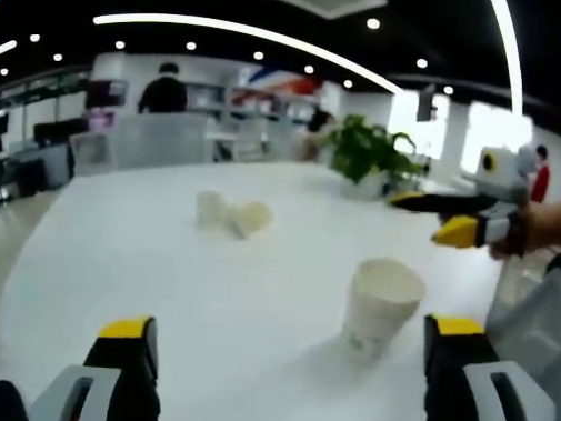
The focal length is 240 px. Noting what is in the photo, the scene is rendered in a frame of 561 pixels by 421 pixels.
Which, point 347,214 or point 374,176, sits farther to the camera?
point 374,176

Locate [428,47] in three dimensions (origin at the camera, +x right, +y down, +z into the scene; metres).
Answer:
(2.527, -2.866, 2.769)

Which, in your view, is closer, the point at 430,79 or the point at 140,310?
the point at 140,310

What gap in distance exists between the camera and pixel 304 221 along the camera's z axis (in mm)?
579

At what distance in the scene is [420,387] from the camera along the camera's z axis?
16.9 cm

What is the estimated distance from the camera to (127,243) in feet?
1.24

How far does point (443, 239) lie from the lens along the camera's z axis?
0.18 m

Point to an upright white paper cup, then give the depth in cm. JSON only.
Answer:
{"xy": [380, 307], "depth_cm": 17.7}

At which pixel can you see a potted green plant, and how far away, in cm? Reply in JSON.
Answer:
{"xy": [372, 151], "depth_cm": 76.1}

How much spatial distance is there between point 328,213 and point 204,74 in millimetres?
5183

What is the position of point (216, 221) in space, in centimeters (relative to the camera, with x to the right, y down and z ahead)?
(-13.3, 2.2, 47.9)

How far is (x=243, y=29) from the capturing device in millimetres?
2939

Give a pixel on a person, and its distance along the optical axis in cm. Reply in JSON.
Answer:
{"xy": [163, 90], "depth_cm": 194.7}

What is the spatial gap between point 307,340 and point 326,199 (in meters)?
0.58

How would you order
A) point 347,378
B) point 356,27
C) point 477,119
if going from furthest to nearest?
point 477,119
point 356,27
point 347,378

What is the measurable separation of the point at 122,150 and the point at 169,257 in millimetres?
859

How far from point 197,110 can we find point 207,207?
16.347 feet

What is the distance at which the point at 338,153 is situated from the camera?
85.1 centimetres

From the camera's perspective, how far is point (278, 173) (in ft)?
3.48

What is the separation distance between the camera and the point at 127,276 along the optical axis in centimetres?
29.5

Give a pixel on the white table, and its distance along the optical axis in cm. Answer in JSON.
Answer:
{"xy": [127, 268], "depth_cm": 31.2}
